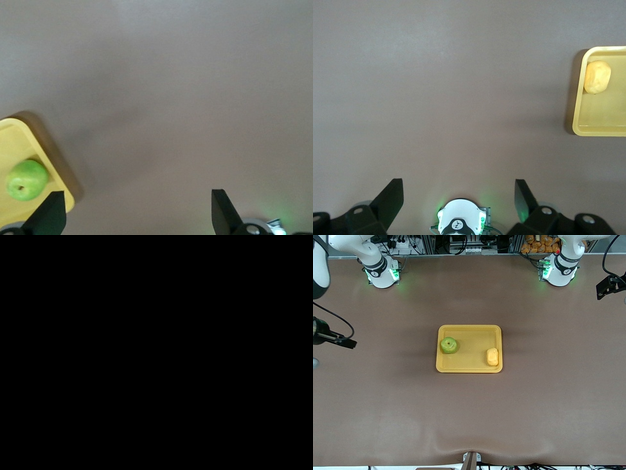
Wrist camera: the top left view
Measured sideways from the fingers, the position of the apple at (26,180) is 10 inches to the left.
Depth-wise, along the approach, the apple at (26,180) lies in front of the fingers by 13 inches.
